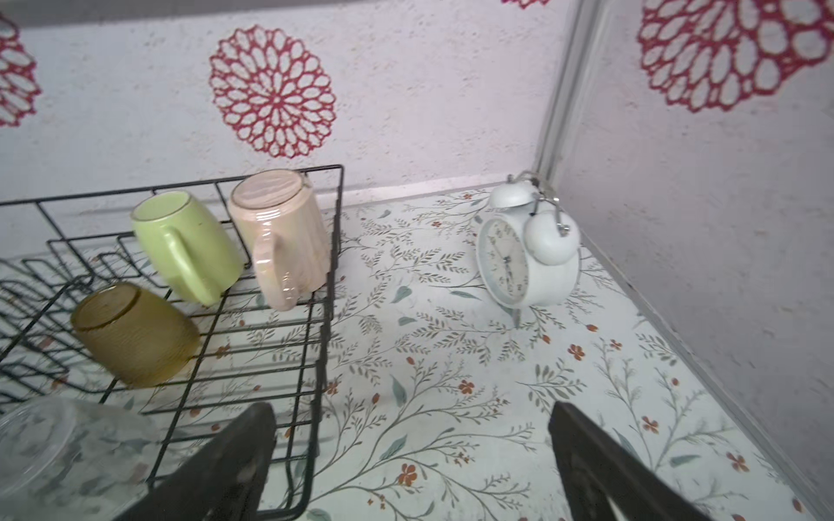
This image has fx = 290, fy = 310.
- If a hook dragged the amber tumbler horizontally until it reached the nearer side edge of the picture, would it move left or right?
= left
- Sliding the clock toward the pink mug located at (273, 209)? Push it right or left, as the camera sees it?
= left
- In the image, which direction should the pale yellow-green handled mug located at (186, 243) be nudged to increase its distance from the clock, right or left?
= left
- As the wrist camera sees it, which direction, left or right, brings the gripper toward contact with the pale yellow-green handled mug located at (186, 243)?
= left
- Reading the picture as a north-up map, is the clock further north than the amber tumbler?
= yes
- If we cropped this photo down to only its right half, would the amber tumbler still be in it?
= no
